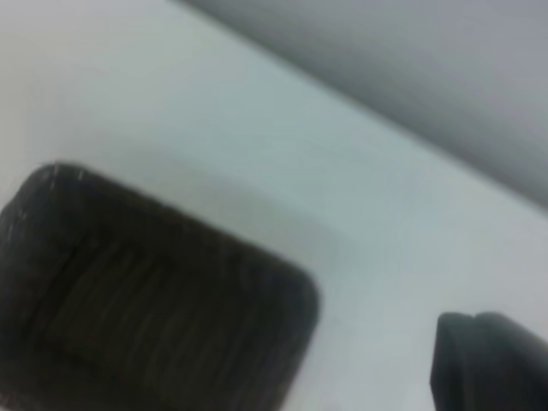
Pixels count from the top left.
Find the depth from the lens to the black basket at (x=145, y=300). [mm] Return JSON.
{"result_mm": 551}
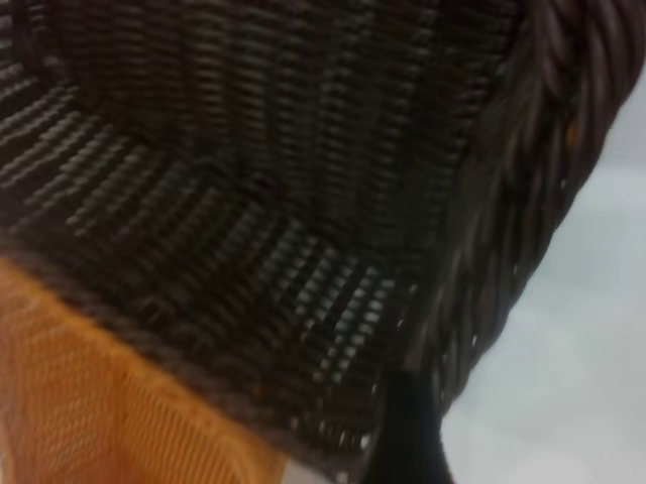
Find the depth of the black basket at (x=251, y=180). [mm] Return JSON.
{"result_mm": 304}
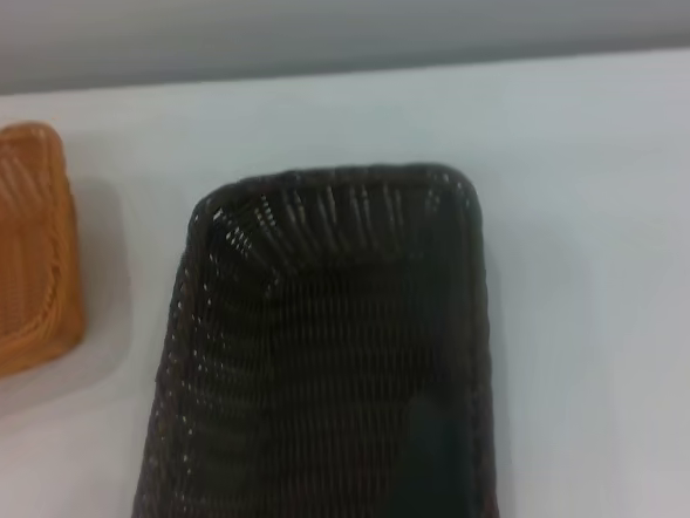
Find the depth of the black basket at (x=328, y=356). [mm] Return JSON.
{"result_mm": 524}
